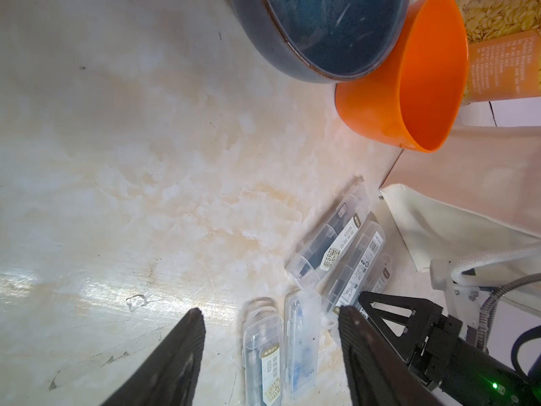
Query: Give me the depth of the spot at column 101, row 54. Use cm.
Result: 12.9 cm or so.
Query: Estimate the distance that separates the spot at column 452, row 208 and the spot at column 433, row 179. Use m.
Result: About 0.040 m apart.
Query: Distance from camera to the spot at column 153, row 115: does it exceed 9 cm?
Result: yes
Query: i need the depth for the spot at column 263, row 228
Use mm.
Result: Depth: 220 mm.
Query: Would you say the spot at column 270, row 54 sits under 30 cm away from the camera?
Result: yes
